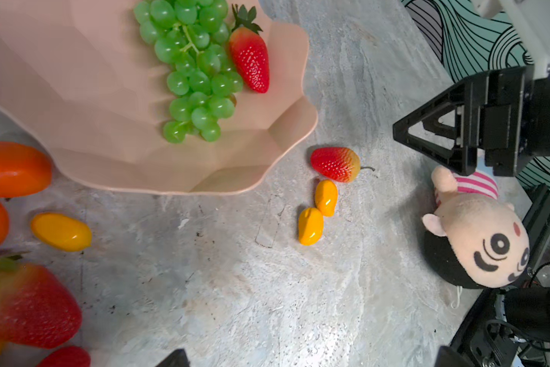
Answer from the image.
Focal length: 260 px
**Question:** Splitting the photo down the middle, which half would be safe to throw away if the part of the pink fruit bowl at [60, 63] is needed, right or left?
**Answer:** right

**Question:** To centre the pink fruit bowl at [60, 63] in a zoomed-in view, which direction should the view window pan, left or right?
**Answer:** left

